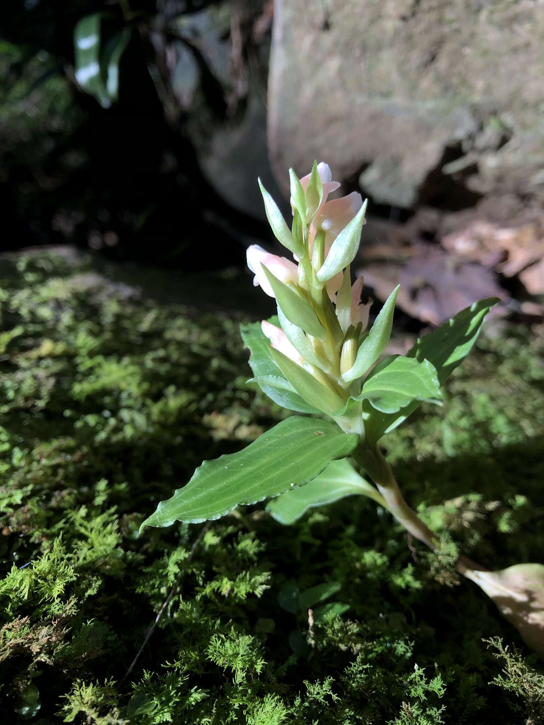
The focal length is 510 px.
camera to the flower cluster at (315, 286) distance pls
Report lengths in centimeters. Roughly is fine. Approximately 8 cm
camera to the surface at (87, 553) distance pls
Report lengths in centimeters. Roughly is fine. Approximately 9 cm
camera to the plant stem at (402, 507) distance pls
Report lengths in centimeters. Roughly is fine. Approximately 9 cm
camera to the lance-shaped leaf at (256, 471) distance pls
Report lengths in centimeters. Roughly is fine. Approximately 8 cm
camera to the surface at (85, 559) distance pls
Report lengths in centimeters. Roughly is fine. Approximately 9 cm
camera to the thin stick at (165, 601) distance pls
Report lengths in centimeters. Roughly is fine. Approximately 9 cm
